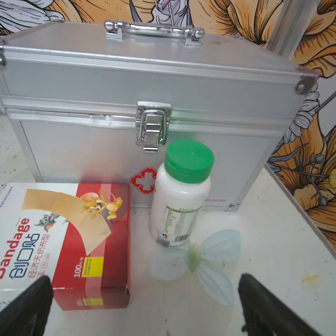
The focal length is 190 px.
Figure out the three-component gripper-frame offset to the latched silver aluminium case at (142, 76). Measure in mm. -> 3 mm left, 87 mm up and 99 mm forward, gripper frame.
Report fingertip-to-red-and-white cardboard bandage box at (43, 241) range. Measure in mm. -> Something like 106 mm.
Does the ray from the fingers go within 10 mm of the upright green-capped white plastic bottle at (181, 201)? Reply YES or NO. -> NO.
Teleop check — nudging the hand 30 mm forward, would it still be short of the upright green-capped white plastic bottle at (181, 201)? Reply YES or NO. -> YES.
